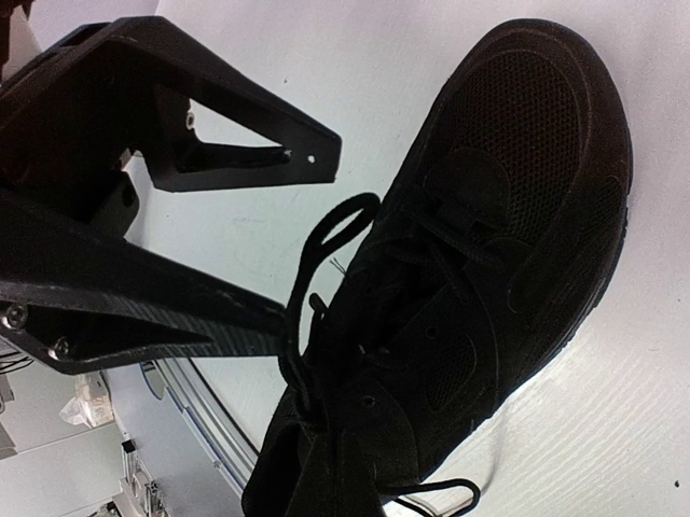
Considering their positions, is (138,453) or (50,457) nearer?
(138,453)

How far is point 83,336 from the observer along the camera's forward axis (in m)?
0.086

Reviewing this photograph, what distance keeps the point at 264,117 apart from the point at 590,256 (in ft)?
0.385

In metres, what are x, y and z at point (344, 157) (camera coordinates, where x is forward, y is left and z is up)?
(0.230, -0.005, 0.064)

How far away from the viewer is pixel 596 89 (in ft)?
0.300

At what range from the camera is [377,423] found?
118 mm

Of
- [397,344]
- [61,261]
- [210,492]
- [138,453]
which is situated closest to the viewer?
[61,261]

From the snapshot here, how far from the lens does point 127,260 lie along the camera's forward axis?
2.37 inches

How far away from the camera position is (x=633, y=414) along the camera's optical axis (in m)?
0.133

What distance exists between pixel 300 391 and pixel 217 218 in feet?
0.811

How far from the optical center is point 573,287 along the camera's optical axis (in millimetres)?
115

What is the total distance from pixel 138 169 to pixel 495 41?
475 mm

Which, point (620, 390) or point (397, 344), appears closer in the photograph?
point (397, 344)

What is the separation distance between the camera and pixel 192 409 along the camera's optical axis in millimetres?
415

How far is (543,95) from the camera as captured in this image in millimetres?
97

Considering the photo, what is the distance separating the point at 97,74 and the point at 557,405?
23.9 centimetres

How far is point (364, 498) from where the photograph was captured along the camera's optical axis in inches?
2.46

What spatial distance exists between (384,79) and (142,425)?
714mm

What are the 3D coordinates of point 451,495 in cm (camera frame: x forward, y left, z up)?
(20.9, -7.7, -16.0)

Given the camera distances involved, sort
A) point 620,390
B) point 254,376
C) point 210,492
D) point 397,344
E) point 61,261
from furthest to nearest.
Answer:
point 210,492, point 254,376, point 620,390, point 397,344, point 61,261

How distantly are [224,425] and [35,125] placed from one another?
375 mm

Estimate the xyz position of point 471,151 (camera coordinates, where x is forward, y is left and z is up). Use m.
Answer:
(0.109, -0.043, 0.034)

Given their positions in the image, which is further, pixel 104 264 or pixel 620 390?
pixel 620 390
